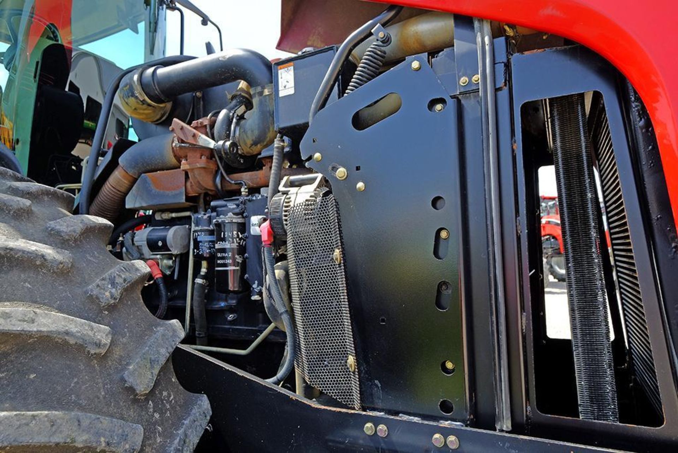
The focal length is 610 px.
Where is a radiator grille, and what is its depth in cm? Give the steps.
Position in the image: (624, 262)
Endpoints: (596, 110), (659, 411)
Size in pixels = √((659 − 596)² + (411 − 110)²) = 308 px
True size ≈ 85.3 cm
Distance from the camera = focal length × true size / size in pixels = 610 × 85.3 / 308 = 168.9 cm
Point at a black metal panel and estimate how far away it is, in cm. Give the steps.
Position in the image: (400, 238)
Endpoints: (384, 75), (417, 412)
Size in pixels = √((417 − 384)² + (412 − 75)²) = 339 px
True size ≈ 82.1 cm
Distance from the camera = focal length × true size / size in pixels = 610 × 82.1 / 339 = 147.7 cm
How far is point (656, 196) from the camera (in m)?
1.278
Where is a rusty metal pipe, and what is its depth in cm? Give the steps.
Position in the image: (414, 36)
Endpoints: (350, 56), (453, 25)
Size in pixels = √((453 − 350)² + (56 − 25)²) = 108 px
True size ≈ 29.0 cm
Distance from the camera = focal length × true size / size in pixels = 610 × 29.0 / 108 = 163.8 cm
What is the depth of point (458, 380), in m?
1.393
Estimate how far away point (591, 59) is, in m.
1.341
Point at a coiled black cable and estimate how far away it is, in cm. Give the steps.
Position in the image: (369, 64)
Endpoints: (344, 95), (389, 34)
Size in pixels = √((389 − 344)² + (95 − 34)²) = 76 px
True size ≈ 20.1 cm
Distance from the camera = focal length × true size / size in pixels = 610 × 20.1 / 76 = 161.3 cm
